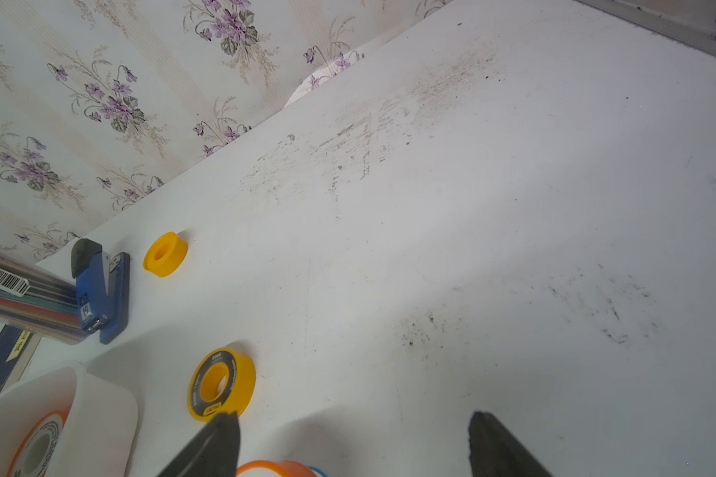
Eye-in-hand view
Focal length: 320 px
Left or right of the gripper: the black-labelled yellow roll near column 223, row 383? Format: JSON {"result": "left"}
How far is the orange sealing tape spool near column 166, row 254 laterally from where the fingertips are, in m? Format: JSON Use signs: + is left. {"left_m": 0.233}
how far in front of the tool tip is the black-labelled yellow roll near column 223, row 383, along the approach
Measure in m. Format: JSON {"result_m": 0.126}
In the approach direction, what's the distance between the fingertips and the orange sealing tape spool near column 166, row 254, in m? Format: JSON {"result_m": 0.295}
